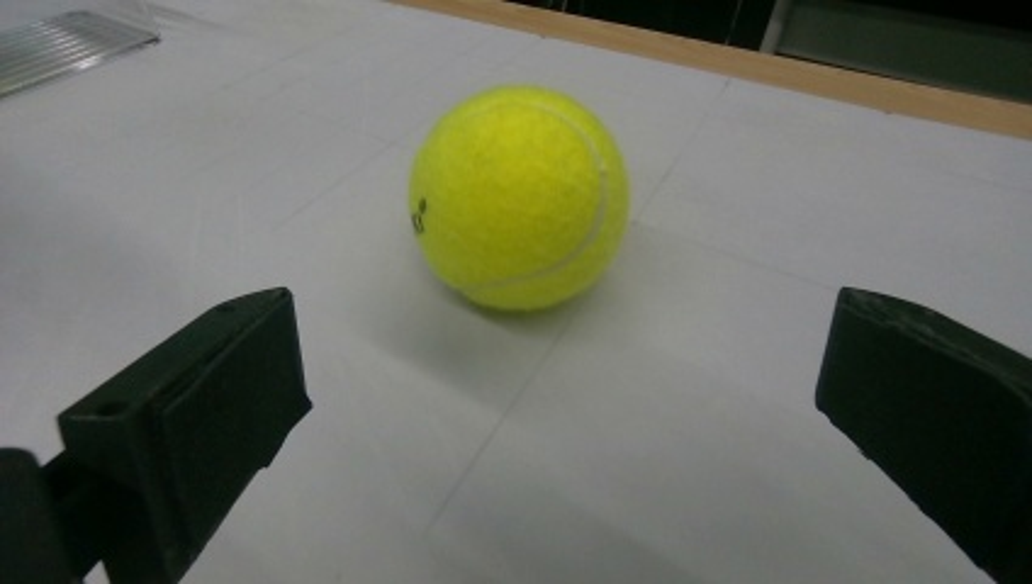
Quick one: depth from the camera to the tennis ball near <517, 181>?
Around 0.131 metres
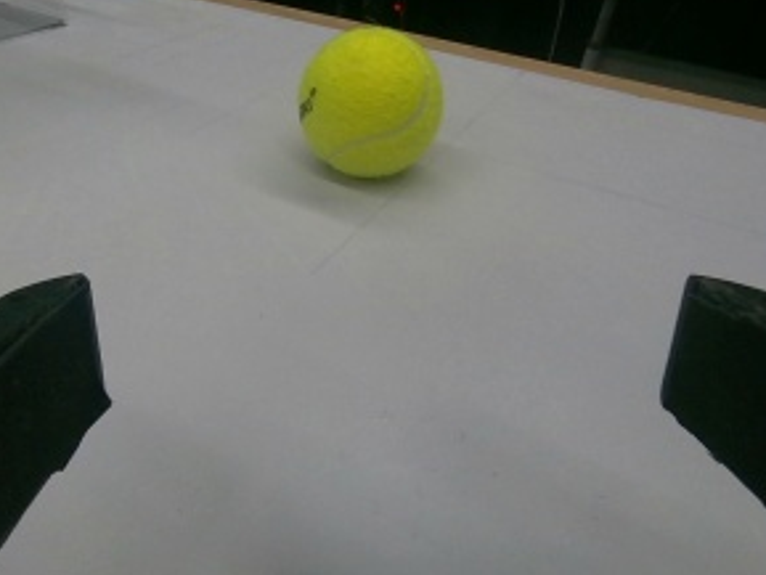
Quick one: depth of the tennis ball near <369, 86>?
Around 0.233 metres
